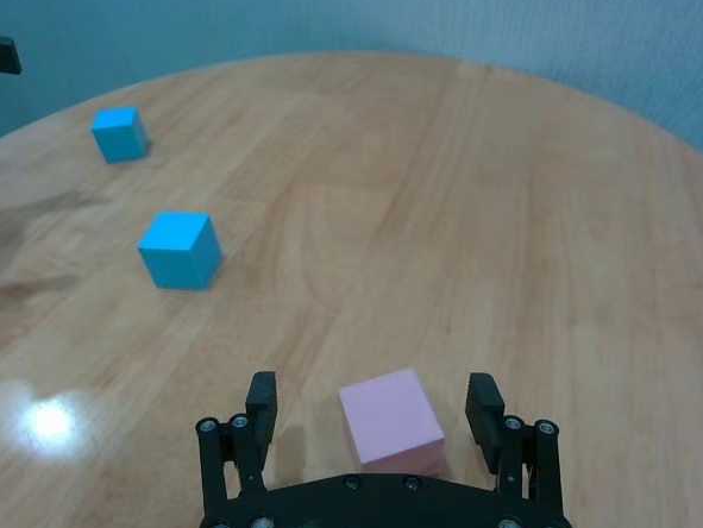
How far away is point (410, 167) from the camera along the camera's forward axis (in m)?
0.336

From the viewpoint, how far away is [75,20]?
0.823 m

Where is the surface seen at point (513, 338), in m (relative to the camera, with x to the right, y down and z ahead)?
(0.077, 0.035, 0.224)

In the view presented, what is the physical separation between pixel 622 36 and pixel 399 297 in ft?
1.041

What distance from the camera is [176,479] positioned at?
184mm

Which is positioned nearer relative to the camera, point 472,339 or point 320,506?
point 320,506

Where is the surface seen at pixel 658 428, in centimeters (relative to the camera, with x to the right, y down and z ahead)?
(12.3, 6.6, 18.9)

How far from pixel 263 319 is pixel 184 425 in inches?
2.51

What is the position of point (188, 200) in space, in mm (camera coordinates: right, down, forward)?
(-113, -44, 321)

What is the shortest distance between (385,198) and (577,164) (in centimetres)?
13.7

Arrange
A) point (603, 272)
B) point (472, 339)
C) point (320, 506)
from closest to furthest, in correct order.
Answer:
point (320, 506)
point (472, 339)
point (603, 272)

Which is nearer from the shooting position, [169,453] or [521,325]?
[169,453]

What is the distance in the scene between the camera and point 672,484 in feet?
0.568

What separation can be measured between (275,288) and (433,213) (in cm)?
11.1

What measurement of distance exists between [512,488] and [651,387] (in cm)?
11.9

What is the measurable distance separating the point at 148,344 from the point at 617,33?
1.392 ft

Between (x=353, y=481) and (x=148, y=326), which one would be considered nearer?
(x=353, y=481)

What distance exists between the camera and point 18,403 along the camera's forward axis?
21.2cm

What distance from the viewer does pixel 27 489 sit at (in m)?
0.184

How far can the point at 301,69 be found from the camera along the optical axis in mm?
477

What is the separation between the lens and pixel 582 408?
0.646ft

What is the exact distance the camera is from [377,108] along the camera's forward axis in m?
0.404

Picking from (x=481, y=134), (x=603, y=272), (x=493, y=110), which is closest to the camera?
(x=603, y=272)
